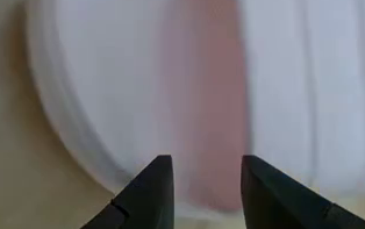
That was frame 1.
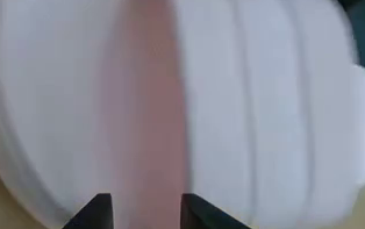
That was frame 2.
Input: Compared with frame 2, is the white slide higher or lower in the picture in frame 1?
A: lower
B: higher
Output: B: higher
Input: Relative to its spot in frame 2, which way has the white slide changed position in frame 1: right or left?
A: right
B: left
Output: A: right
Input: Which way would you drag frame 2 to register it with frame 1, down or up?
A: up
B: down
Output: A: up
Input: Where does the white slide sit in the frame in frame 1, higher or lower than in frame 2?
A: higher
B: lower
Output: A: higher
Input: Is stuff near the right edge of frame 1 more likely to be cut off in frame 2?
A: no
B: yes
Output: A: no
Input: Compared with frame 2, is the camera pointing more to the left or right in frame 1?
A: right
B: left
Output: B: left
